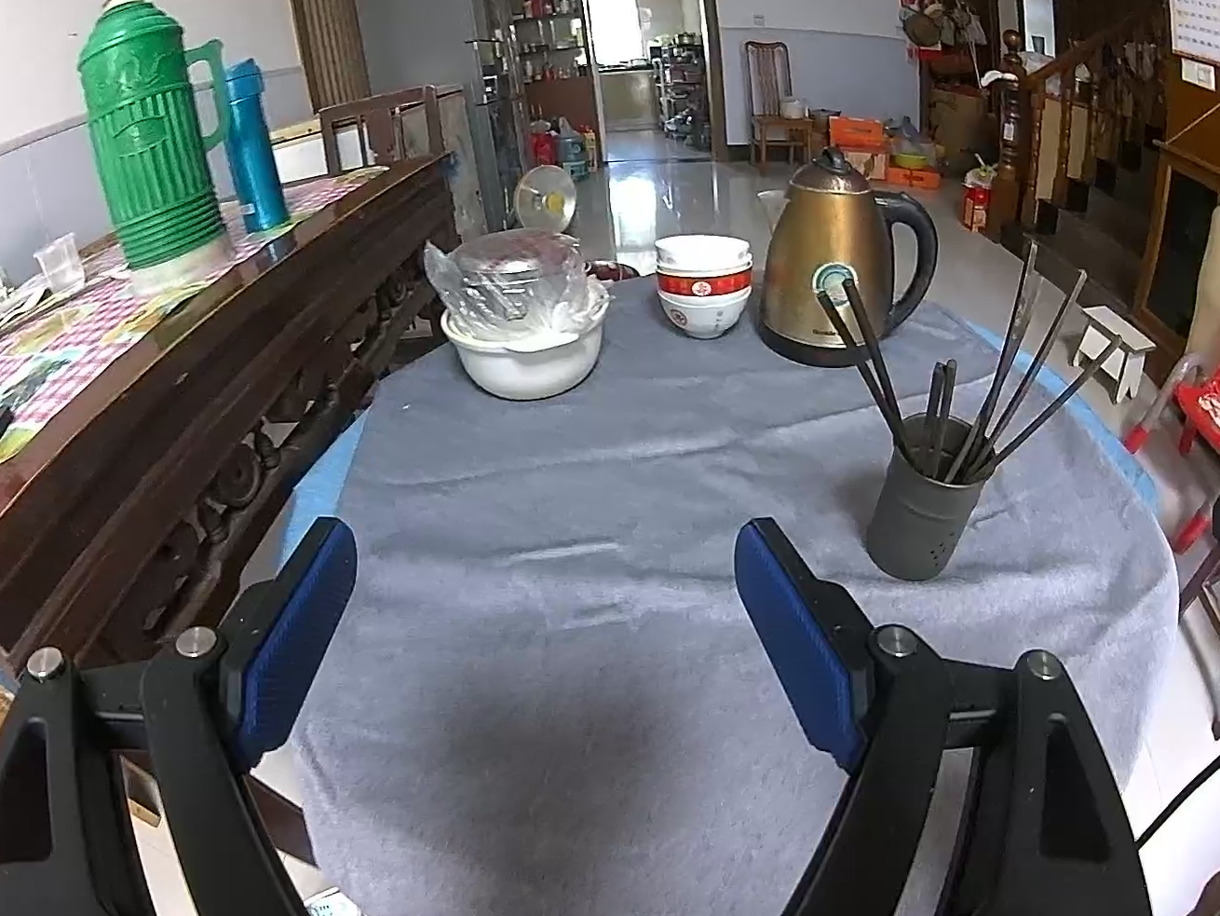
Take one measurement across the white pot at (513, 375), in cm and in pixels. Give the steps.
Actual span ≈ 15.0 cm
Edges: (459, 356), (598, 354)
Span in pixels = √((598 − 459)² + (356 − 354)²) = 139 px
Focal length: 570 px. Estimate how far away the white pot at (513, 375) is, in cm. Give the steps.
Depth = focal length × actual span / span in pixels = 570 × 15.0 / 139 = 61.5 cm
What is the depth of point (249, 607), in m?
0.084
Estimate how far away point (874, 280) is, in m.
0.553
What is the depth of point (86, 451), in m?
0.291
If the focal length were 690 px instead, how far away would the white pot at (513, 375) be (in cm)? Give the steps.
Depth = focal length × actual span / span in pixels = 690 × 15.0 / 139 = 74.5 cm
